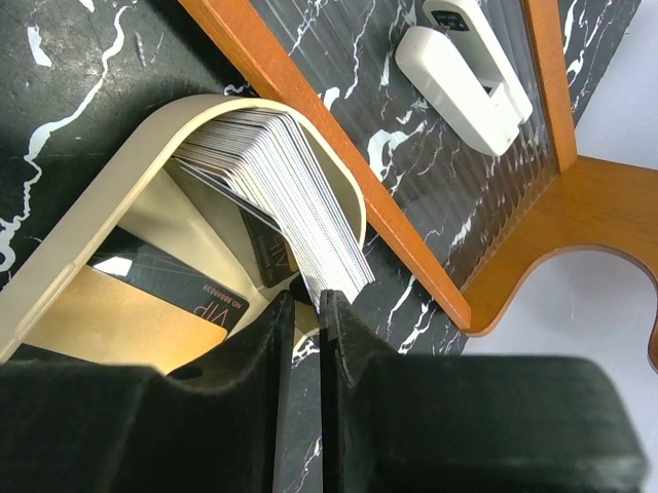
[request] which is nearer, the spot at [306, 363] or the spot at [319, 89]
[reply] The spot at [319, 89]
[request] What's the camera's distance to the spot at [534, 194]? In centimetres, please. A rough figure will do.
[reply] ~37 cm
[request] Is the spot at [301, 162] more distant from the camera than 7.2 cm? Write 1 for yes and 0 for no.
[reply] 1
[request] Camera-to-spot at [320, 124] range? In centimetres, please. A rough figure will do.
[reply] ~17 cm
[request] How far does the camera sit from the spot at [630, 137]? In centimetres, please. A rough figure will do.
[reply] ~38 cm
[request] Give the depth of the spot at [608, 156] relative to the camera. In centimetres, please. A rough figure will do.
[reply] ~39 cm
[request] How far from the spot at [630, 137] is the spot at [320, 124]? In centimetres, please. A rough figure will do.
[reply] ~37 cm
